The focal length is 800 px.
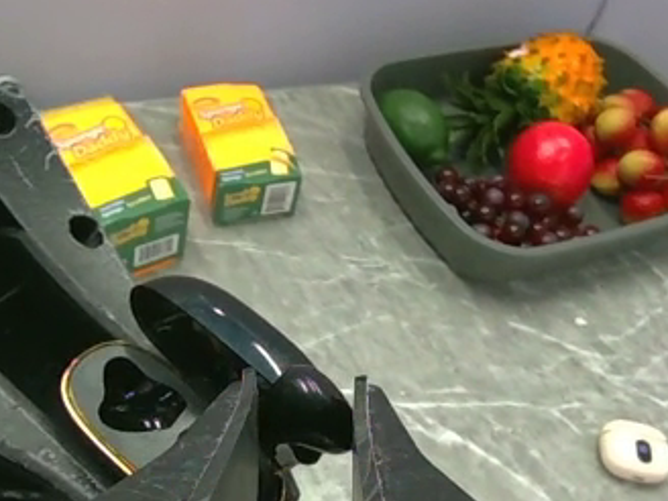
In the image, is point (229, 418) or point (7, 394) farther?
point (7, 394)

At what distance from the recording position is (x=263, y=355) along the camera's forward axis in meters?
0.157

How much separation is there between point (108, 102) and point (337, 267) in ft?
0.729

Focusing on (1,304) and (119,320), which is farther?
(1,304)

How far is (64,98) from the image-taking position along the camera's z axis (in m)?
0.754

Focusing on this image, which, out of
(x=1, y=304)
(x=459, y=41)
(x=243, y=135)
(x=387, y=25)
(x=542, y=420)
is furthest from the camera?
(x=459, y=41)

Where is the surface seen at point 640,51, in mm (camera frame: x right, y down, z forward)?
(348, -224, 922)

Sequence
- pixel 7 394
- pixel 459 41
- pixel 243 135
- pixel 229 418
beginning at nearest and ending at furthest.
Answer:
pixel 229 418 < pixel 7 394 < pixel 243 135 < pixel 459 41

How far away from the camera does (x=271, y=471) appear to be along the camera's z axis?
16.7 cm

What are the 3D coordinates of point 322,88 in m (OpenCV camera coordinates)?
(-0.011, -0.162, 0.818)

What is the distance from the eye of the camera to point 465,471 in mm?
563

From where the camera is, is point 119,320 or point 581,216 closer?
point 119,320

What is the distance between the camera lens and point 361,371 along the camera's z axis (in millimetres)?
600

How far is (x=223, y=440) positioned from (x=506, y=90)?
706 mm

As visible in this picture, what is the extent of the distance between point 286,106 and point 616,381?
1.298 ft

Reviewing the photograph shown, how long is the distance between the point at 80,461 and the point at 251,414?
5.8cm

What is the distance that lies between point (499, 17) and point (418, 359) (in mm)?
459

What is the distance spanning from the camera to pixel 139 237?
581 millimetres

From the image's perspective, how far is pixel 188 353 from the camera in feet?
0.565

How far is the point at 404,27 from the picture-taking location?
856mm

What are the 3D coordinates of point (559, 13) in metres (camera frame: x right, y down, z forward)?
(0.258, -0.271, 0.935)

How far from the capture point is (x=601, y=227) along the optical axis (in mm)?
762

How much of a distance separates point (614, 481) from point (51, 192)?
512 mm
